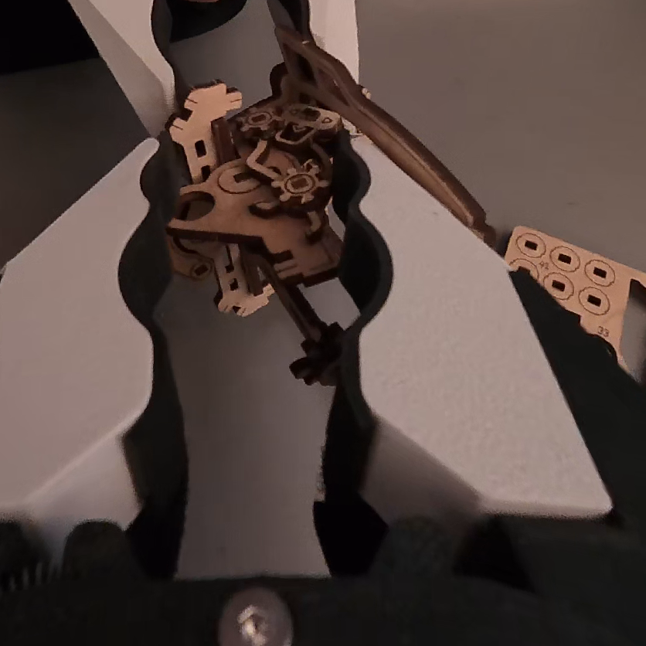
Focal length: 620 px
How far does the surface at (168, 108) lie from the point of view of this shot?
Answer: It's about 0.14 metres away.
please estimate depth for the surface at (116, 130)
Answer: Estimated at 0.23 metres.
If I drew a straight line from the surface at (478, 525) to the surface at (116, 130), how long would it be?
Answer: Around 0.22 metres, point to point.
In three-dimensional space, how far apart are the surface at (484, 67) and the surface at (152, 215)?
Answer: roughly 0.23 metres
